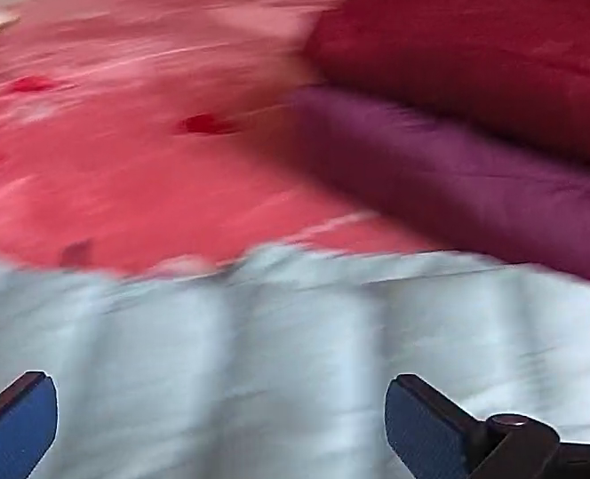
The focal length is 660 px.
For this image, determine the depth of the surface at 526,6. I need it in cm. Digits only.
36.2
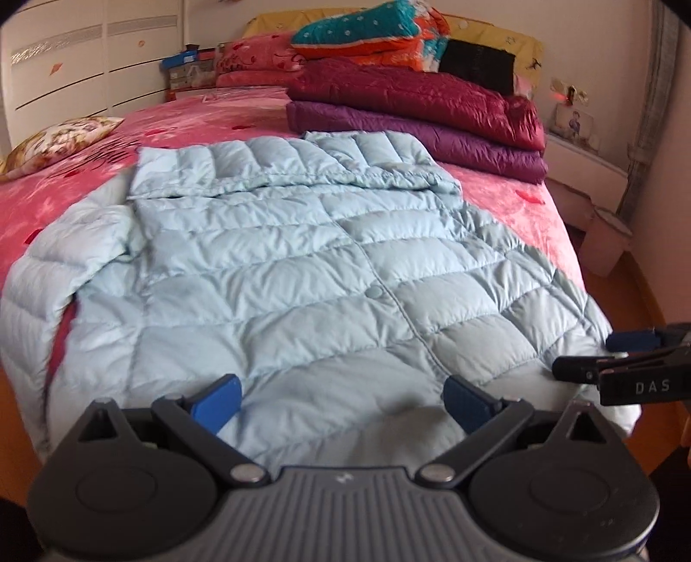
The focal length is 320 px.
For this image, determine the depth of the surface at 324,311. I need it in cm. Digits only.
18.7
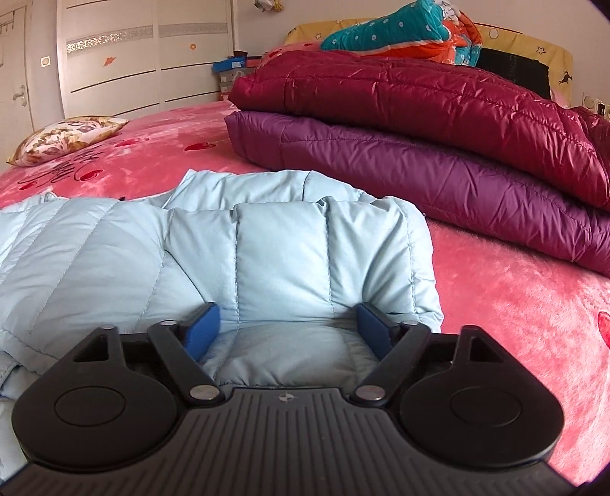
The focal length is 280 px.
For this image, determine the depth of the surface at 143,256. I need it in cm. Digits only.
12.8
